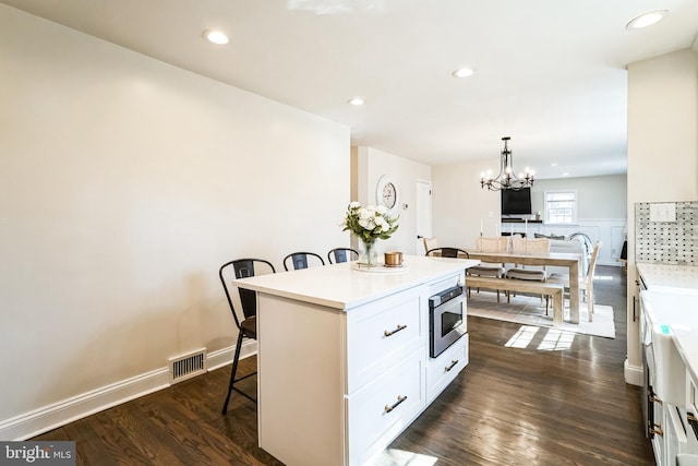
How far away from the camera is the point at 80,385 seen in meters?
2.12

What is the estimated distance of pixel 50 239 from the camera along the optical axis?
2.00 meters

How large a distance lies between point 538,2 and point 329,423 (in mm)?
2417

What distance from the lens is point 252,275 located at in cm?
247

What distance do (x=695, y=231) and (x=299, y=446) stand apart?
9.54 ft

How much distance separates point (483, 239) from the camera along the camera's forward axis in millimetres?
5113

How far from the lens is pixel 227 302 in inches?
115

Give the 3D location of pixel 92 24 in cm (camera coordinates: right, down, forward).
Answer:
(-158, -128, 203)

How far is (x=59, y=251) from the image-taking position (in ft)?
6.68

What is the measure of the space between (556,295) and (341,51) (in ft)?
11.5

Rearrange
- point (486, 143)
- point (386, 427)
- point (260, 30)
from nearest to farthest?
point (386, 427) → point (260, 30) → point (486, 143)

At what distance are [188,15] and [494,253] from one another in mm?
4252

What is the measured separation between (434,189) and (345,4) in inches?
233

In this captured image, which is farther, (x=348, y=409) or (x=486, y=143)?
(x=486, y=143)

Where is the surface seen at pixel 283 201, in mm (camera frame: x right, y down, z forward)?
(-674, -323, 3385)

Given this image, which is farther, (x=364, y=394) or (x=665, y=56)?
(x=665, y=56)

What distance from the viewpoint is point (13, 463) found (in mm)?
1710

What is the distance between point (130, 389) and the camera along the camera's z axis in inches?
91.3

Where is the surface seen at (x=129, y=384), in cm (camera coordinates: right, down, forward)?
(-154, 106, 231)

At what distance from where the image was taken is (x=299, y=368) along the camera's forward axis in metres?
1.56

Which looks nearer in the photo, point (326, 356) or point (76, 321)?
point (326, 356)

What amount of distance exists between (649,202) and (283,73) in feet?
9.66

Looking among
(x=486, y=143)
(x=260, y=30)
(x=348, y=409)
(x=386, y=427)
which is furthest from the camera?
(x=486, y=143)
